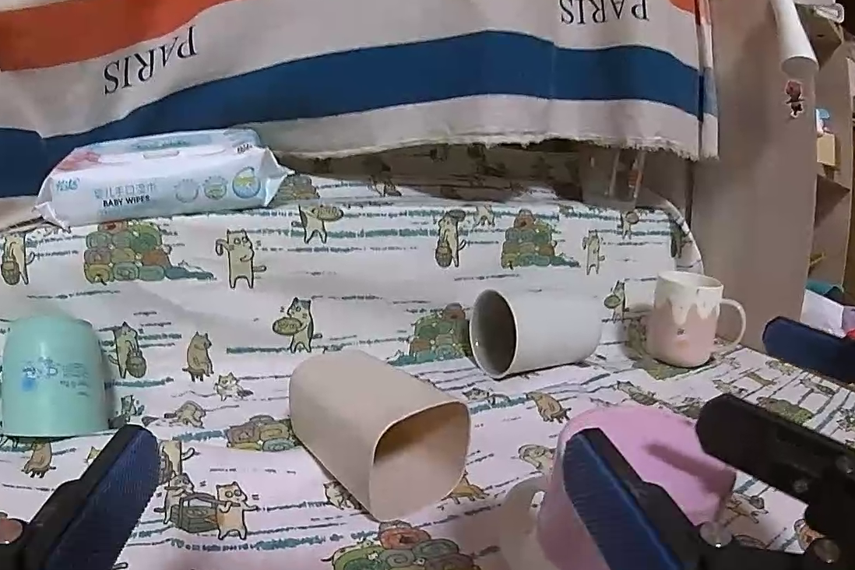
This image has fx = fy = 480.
need width of the beige square cup at column 397, row 453
Answer: 7.5 centimeters
What's the distance from my viewpoint to the mint mug?
Answer: 28.3 centimeters
What's the range from the camera to the pink cup at column 656, row 439?
Answer: 12.7 centimeters
